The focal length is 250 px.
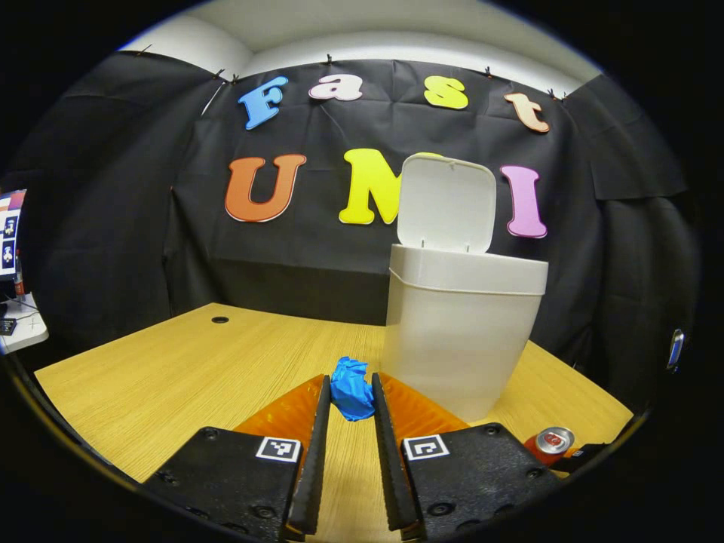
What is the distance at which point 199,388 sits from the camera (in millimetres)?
274

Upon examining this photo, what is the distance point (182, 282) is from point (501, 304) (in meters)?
0.94

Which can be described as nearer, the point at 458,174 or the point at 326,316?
the point at 458,174

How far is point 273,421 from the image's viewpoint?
80 mm

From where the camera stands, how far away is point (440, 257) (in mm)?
224

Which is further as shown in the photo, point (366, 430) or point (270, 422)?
point (366, 430)

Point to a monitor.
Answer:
(3,234)

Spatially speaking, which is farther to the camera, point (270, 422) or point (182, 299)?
point (182, 299)

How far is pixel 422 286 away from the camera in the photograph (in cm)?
23.2

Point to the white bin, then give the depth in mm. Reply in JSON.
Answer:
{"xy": [460, 339], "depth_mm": 238}

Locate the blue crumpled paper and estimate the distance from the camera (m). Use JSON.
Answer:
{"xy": [353, 397], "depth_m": 0.113}

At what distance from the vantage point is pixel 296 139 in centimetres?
71.1

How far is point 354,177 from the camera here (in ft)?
2.35

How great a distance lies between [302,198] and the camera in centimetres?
73.0

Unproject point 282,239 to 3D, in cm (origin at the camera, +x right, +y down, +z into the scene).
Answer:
(-24.9, -11.5, 72.1)

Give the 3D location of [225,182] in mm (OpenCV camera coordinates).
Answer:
(-490, -368, 714)

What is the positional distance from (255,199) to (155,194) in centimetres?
39.4

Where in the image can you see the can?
(552, 440)

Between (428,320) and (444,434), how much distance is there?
0.581 ft

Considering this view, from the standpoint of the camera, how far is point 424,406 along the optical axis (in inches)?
3.88

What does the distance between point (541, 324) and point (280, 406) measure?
88.4 centimetres

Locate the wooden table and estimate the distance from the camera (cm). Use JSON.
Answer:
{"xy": [175, 377], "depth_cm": 28.0}
